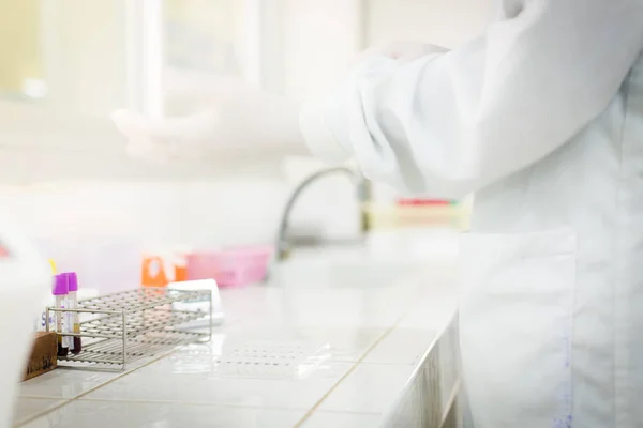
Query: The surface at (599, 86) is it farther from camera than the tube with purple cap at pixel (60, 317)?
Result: no
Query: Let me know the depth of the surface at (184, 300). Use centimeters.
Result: 115.7 cm from the camera.
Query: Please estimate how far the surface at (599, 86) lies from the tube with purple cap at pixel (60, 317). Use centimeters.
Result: Estimated: 53.4 cm.
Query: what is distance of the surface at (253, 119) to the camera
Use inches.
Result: Depth: 41.0 in.
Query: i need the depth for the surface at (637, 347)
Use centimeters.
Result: Approximately 91.9 cm.
